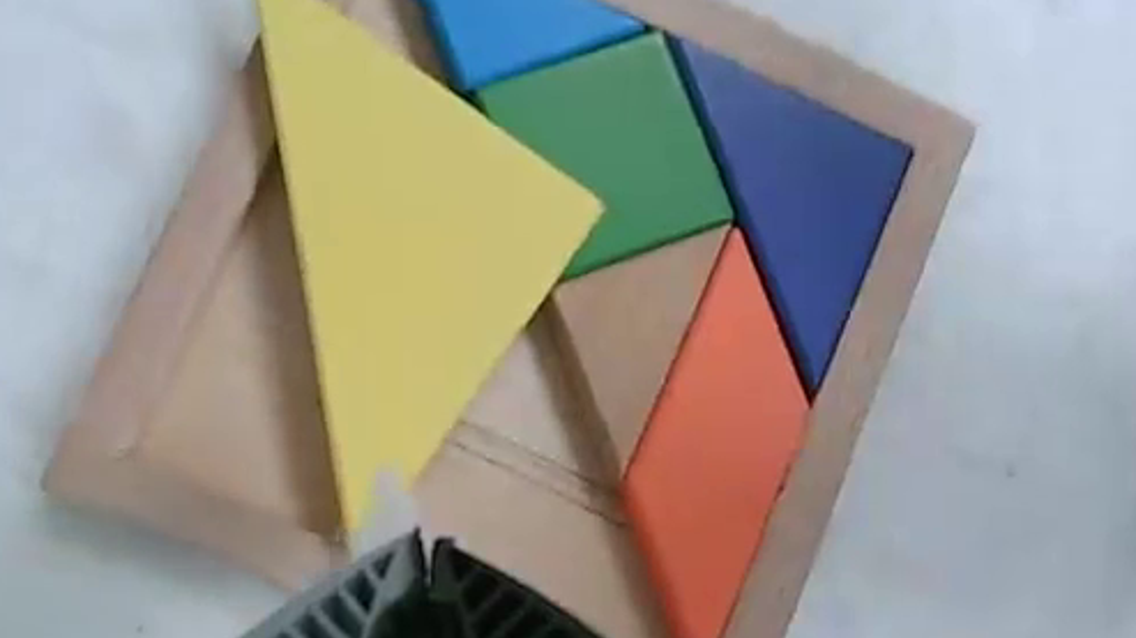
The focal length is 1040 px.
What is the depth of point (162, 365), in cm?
16.7
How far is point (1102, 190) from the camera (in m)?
0.190
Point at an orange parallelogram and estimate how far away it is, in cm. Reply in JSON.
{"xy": [717, 457], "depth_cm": 17.1}
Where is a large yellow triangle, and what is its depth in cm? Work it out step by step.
Position in the image: (404, 245)
Edges: (296, 250), (596, 198)
Span in the image = sqrt((596 - 296)^2 + (250 - 198)^2) = 304 px
True span: about 4.9 cm
Distance from the camera = focal length * true span / span in the image = 1040 * 4.9 / 304 = 16.8 cm
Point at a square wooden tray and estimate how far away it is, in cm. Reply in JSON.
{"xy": [210, 395], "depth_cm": 16.5}
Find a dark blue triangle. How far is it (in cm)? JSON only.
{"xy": [800, 201], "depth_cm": 17.7}
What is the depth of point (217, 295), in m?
0.169
